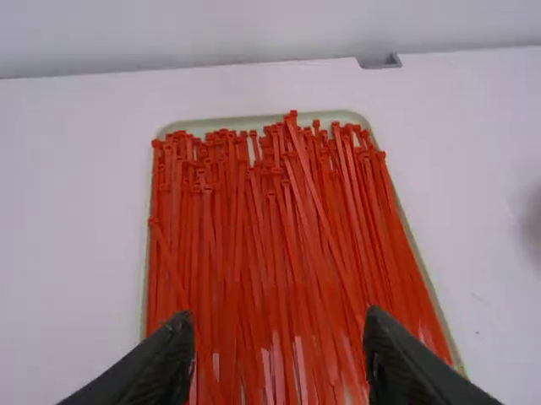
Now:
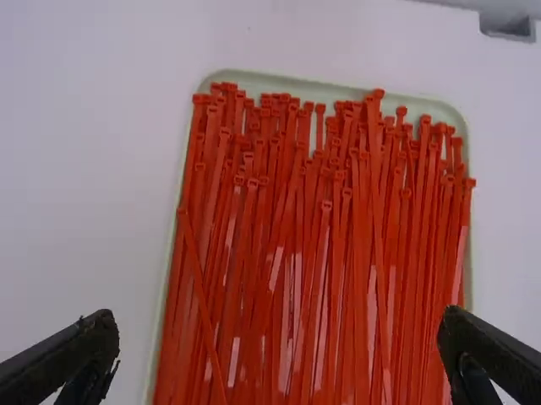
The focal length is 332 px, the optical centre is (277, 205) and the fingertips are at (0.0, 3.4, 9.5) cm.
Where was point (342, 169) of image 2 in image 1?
[278, 167]
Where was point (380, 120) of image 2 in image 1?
[299, 130]
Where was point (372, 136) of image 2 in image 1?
[296, 141]
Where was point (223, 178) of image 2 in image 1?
[183, 190]
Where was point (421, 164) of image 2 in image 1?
[340, 152]
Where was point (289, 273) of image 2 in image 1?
[251, 245]
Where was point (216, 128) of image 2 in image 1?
[173, 159]
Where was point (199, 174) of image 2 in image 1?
[163, 191]
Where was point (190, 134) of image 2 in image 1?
[153, 168]
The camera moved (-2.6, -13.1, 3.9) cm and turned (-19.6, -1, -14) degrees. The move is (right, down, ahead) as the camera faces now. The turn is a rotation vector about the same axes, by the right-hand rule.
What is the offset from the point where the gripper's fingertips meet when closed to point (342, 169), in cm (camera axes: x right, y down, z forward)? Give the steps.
Match in image 1: (278, 167)
Lens distortion: small
Without the rotation = (278, 167) rotated by (19.6, 1, 14) degrees = (309, 46)
Shift in y = 46 − 169 = -123 px
Pixels from centre = 46 − 205 = -159 px
Depth = (focal length × move down − pixels from centre × move ahead) / shift = (332 × (-13.1) − (-159) × 3.9) / (-123) = (-4349.2 − (-620.1)) / (-123) = -3729.1 / (-123) = 30.3 cm
Right of the camera = (x − centre x) × depth / focal length = (342 − 277) × 30.3 / 332 = 5.9 cm
Down from the camera = (y − centre y) × depth / focal length = (169 − 205) × 30.3 / 332 = -3.3 cm
From the fingertips = (right, down, depth) − fingertips = (5.9, -3.3, 30.3) − (0.0, 3.4, 9.5) = (5.9, -6.7, 20.8) cm
Would closing now pinch that exact spot? no
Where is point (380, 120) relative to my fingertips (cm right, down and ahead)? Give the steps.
Match in image 1: (299, 130)
Lens distortion: small
Without the rotation = (299, 130) rotated by (19.6, 1, 14) degrees = (344, 6)
Shift in y = 6 − 120 = -114 px
Pixels from centre = 6 − 205 = -199 px
Depth = (focal length × move down − pixels from centre × move ahead) / shift = (332 × (-13.1) − (-199) × 3.9) / (-114) = (-4349.2 − (-776.1)) / (-114) = -3573.1 / (-114) = 31.3 cm
Right of the camera = (x − centre x) × depth / focal length = (380 − 277) × 31.3 / 332 = 9.7 cm
Down from the camera = (y − centre y) × depth / focal length = (120 − 205) × 31.3 / 332 = -8.0 cm
From the fingertips = (right, down, depth) − fingertips = (9.7, -8.0, 31.3) − (0.0, 3.4, 9.5) = (9.7, -11.4, 21.8) cm
Would closing now pinch that exact spot? no
